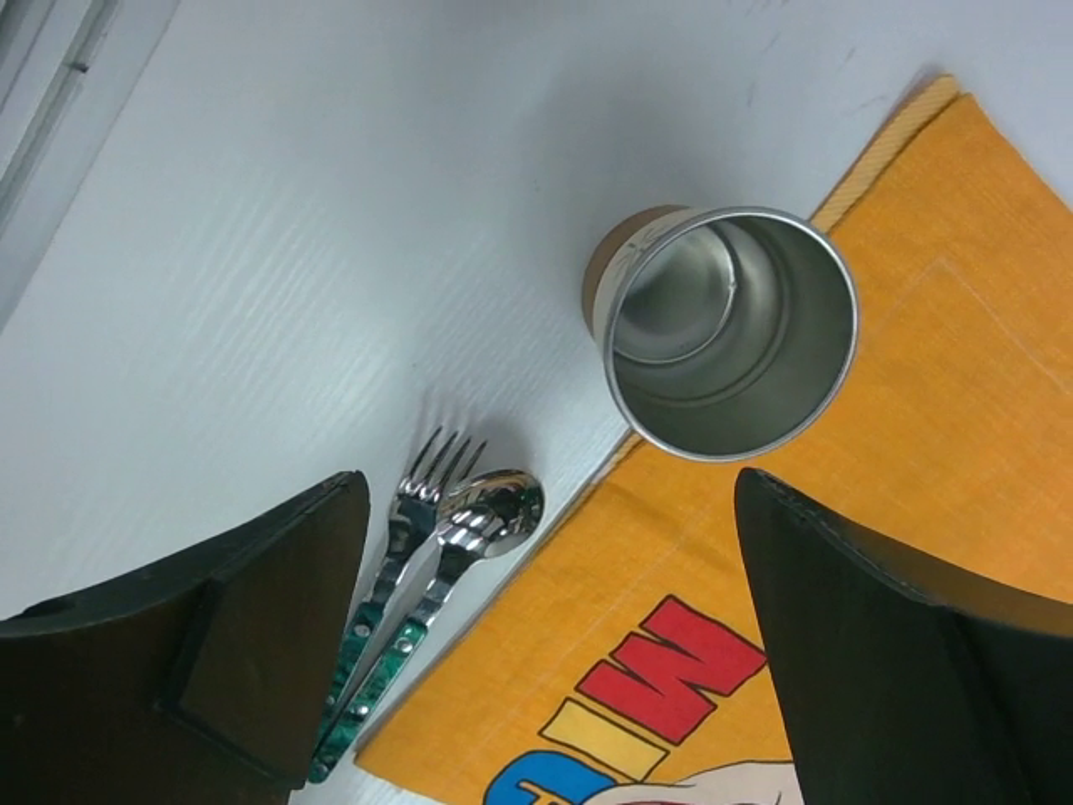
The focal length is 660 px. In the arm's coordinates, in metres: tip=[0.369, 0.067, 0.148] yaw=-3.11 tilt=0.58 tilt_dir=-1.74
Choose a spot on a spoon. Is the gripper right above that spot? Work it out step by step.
Spoon: pixel (487, 512)
Going straight down, the gripper lands at: (512, 356)
Offset right in the image ≈ -0.014 m
Offset up in the image ≈ -0.061 m
Image right, in the arm's axes = (cos(yaw), sin(yaw)) = (cos(-3.11), sin(-3.11)) = (-1.000, -0.032)
Image up, in the arm's axes = (-sin(yaw), cos(yaw)) = (0.032, -1.000)
Move = offset right * image right + offset up * image up = -0.014 * (-1.000, -0.032) + (-0.061) * (0.032, -1.000) = (0.012, 0.061) m
Target = tip + move = (0.369, 0.067) + (0.012, 0.061) = (0.381, 0.128) m
Length of the move = sqrt(0.012^2 + 0.061^2) = 0.062 m
Lined up (within 0.02 m)? 0.062 >= 0.02, so no
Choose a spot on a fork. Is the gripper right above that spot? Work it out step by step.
Fork: pixel (419, 503)
Going straight down, the gripper lands at: (512, 356)
Offset right in the image ≈ -0.043 m
Offset up in the image ≈ -0.065 m
Image right, in the arm's axes = (cos(yaw), sin(yaw)) = (cos(-3.11), sin(-3.11)) = (-1.000, -0.032)
Image up, in the arm's axes = (-sin(yaw), cos(yaw)) = (0.032, -1.000)
Move = offset right * image right + offset up * image up = -0.043 * (-1.000, -0.032) + (-0.065) * (0.032, -1.000) = (0.041, 0.066) m
Target = tip + move = (0.369, 0.067) + (0.041, 0.066) = (0.410, 0.133) m
Length of the move = sqrt(0.041^2 + 0.066^2) = 0.078 m
Lined up (within 0.02 m)? 0.078 >= 0.02, so no
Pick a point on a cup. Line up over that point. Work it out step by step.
Cup: pixel (730, 327)
Going straight down, the gripper lands at: (512, 356)
Offset right in the image ≈ 0.084 m
Offset up in the image ≈ 0.013 m
Image right, in the arm's axes = (cos(yaw), sin(yaw)) = (cos(-3.11), sin(-3.11)) = (-1.000, -0.032)
Image up, in the arm's axes = (-sin(yaw), cos(yaw)) = (0.032, -1.000)
Move = offset right * image right + offset up * image up = 0.084 * (-1.000, -0.032) + 0.013 * (0.032, -1.000) = (-0.084, -0.016) m
Target = tip + move = (0.369, 0.067) + (-0.084, -0.016) = (0.285, 0.051) m
Length of the move = sqrt((-0.084)^2 + (-0.016)^2) = 0.086 m
Already lined up (within 0.02 m)? 0.086 >= 0.02, so no
